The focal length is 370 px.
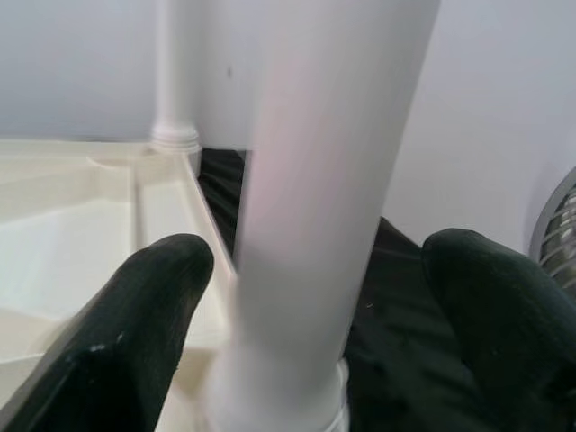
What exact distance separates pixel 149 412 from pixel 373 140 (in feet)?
0.234

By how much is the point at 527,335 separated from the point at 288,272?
0.052 meters

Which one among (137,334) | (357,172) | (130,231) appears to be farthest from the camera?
(130,231)

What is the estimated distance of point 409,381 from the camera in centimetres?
18.2

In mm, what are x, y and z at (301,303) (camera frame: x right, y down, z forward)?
(4, 24, 96)

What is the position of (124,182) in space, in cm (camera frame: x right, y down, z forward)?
(-14.0, -2.5, 31.2)

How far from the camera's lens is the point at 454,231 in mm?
93

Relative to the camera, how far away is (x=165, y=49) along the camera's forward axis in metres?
0.397

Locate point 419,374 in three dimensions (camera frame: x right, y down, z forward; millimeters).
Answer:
(68, 84, 187)

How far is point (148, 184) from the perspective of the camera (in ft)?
1.105

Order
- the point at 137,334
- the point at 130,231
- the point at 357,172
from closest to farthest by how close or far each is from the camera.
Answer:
the point at 137,334, the point at 357,172, the point at 130,231

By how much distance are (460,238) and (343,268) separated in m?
0.030

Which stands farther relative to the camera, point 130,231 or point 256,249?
point 130,231

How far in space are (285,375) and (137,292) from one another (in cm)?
5.6

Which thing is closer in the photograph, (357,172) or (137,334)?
(137,334)

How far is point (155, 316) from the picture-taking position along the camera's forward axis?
6.4 cm

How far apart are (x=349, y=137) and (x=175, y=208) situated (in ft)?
0.823

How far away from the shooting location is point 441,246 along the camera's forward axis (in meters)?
0.091

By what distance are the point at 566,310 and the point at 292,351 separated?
0.065 m

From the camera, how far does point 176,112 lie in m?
0.404

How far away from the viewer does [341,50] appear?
77mm

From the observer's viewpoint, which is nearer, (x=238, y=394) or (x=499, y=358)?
(x=499, y=358)

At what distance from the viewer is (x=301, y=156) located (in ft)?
0.280
